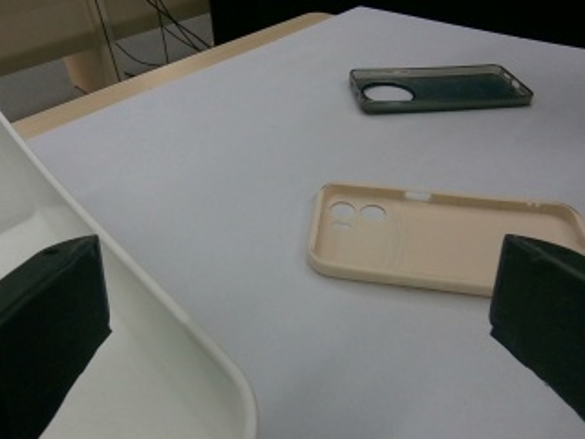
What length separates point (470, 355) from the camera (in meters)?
0.20

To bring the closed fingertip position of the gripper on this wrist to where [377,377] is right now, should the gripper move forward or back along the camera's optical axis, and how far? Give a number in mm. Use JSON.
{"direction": "forward", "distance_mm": 81}

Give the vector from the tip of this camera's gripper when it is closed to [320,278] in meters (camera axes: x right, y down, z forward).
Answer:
(0.015, 0.028, 0.126)

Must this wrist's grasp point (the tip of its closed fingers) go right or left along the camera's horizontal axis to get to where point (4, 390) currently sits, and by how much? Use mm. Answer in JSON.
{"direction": "left", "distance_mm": 45}

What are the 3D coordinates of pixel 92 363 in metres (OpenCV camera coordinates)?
(-0.103, 0.074, 0.197)

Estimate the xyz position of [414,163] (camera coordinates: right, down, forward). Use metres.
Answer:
(0.098, -0.045, 0.329)

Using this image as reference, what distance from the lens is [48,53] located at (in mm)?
1446

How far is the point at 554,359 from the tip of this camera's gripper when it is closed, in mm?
63

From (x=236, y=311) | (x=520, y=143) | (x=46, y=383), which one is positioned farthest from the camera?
(x=520, y=143)

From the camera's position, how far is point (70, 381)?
0.238 feet

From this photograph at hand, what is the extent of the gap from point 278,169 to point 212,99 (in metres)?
0.15

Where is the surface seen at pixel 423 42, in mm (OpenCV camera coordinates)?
(170, -232, 531)

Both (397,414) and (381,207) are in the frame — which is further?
(381,207)

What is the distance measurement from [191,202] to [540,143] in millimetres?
298

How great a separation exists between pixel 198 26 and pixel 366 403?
7.317ft

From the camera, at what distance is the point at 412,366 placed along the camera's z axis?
0.654ft

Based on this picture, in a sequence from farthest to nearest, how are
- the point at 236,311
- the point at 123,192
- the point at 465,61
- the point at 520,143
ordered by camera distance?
the point at 465,61
the point at 520,143
the point at 123,192
the point at 236,311

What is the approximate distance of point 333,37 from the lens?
0.55 metres

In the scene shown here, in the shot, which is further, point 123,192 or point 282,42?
point 282,42

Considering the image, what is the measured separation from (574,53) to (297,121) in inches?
14.08

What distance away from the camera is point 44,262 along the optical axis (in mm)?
73

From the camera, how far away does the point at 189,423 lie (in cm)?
17.7

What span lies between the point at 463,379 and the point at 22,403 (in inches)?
7.46

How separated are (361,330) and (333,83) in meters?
0.31

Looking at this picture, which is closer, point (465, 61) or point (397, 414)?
point (397, 414)

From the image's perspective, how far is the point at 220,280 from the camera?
0.24 metres

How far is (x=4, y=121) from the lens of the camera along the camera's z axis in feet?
0.64
